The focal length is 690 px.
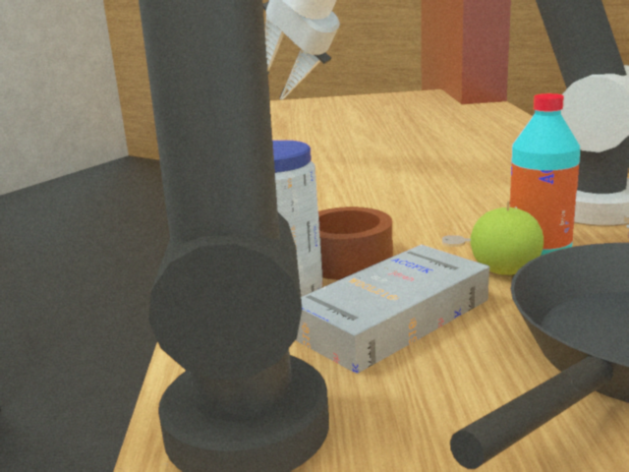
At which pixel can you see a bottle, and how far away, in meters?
(546, 172), 0.714 meters

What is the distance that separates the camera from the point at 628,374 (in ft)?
1.58

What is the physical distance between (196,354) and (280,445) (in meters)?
0.09

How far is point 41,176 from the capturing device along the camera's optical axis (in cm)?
405.6

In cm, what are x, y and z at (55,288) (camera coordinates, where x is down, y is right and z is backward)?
(20.2, -99.4, -263.2)

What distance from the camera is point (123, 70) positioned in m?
4.30

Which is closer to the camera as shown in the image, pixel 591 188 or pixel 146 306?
pixel 591 188

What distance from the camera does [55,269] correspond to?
280.5 cm

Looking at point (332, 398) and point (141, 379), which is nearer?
point (332, 398)

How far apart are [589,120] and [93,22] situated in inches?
154.85

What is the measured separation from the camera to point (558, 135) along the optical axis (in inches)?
27.95

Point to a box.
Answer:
(390, 306)

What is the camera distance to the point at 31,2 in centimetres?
382.7

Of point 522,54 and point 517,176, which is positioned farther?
point 522,54

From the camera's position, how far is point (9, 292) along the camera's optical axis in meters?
2.62

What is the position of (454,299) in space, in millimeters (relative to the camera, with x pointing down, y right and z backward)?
(59, 130, -634)

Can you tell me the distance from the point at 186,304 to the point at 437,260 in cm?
33.6

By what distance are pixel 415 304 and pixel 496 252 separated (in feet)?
0.47

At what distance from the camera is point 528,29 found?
279.3 cm
